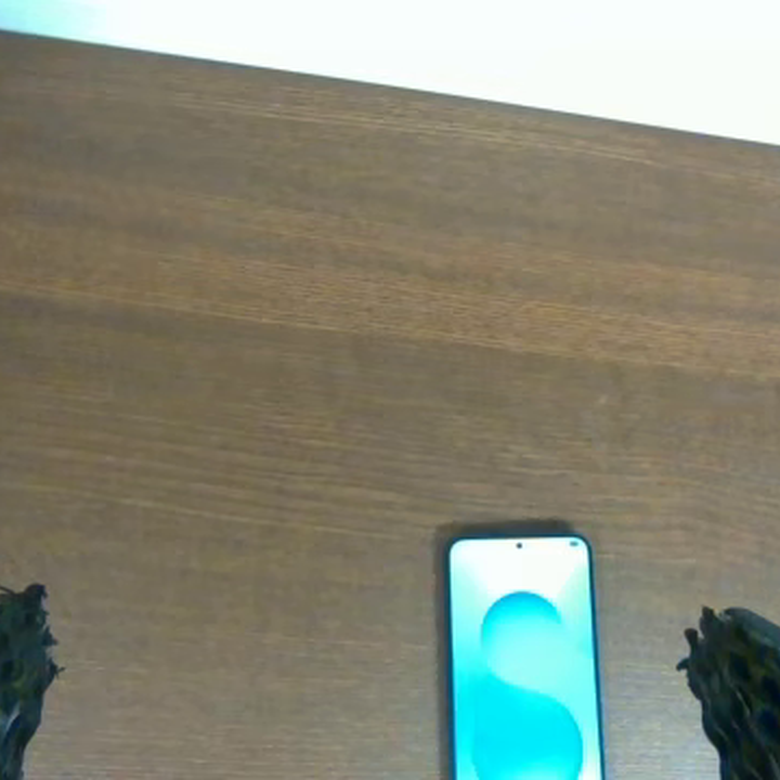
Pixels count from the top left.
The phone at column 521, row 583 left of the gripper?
no
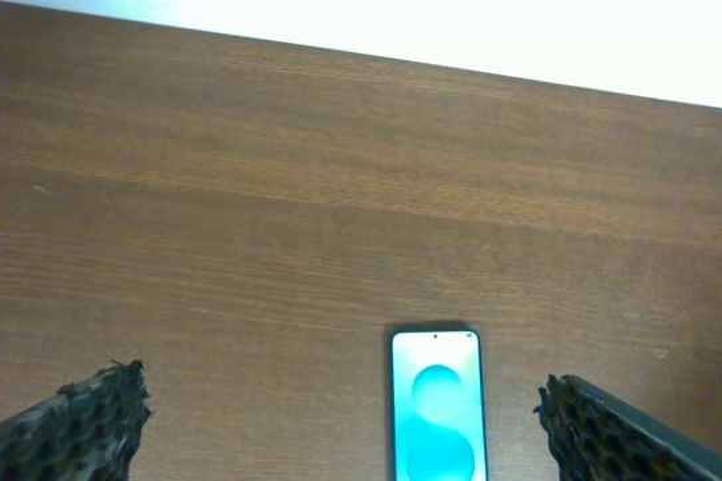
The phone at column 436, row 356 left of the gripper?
no
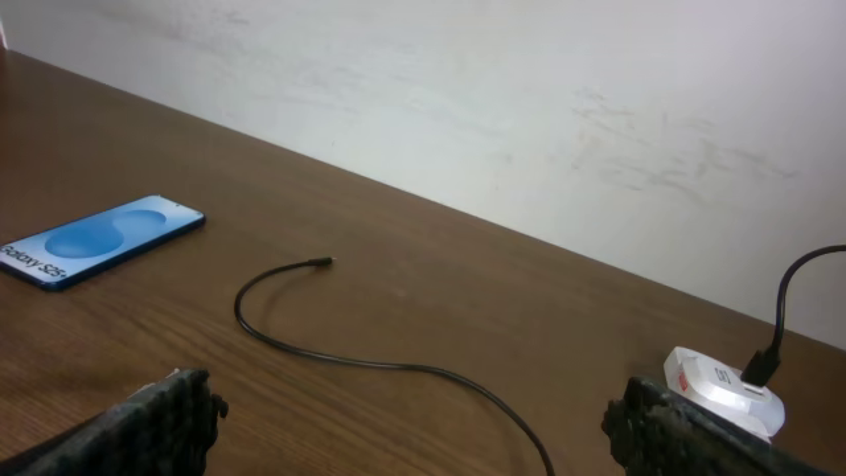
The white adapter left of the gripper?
no
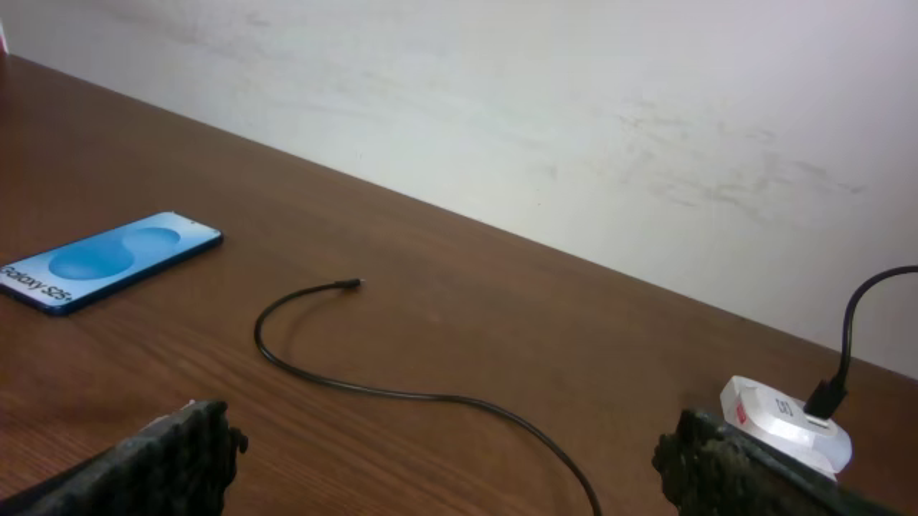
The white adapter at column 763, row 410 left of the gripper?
no
